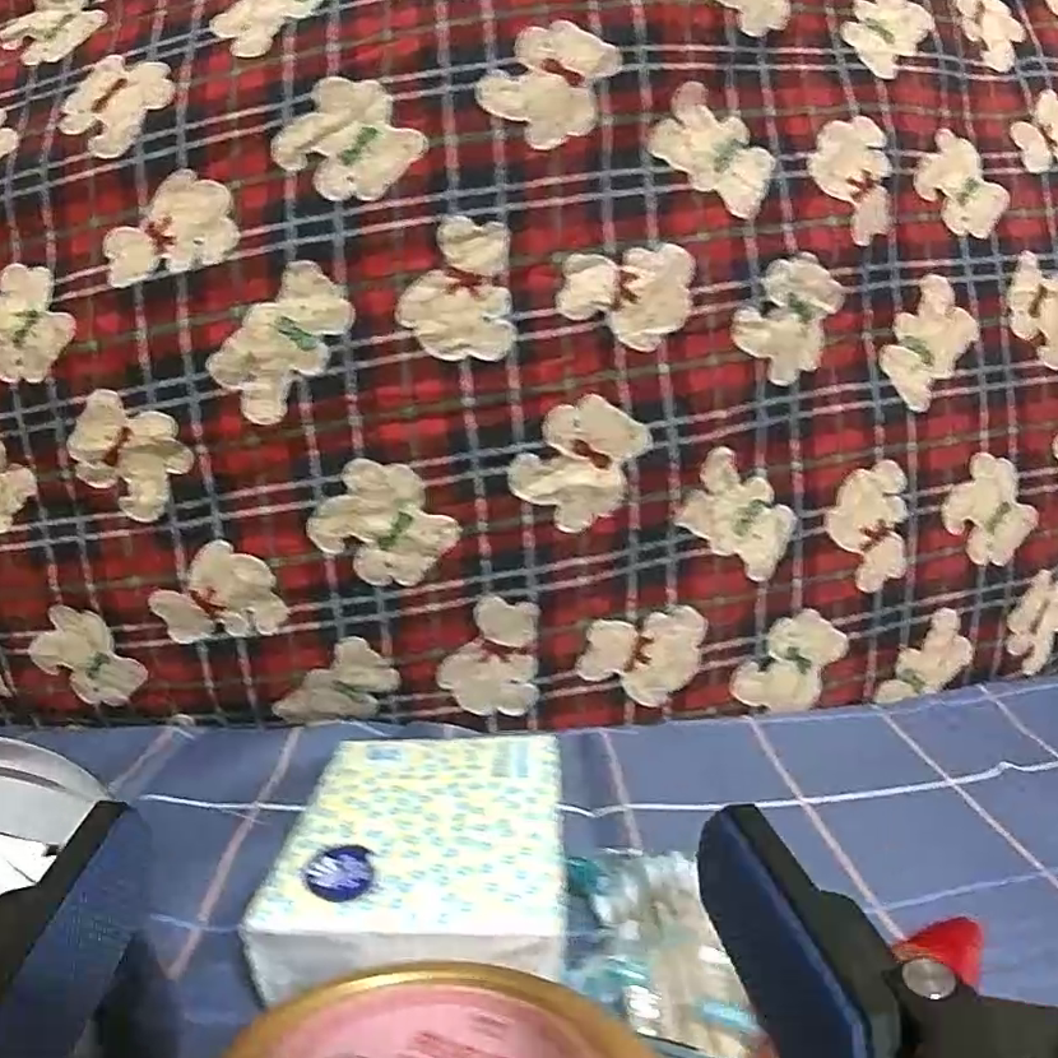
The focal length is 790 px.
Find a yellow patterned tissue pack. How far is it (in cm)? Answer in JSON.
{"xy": [423, 849], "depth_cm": 23.8}
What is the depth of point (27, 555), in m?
0.426
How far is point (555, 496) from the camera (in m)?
0.415
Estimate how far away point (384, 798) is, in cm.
27.3
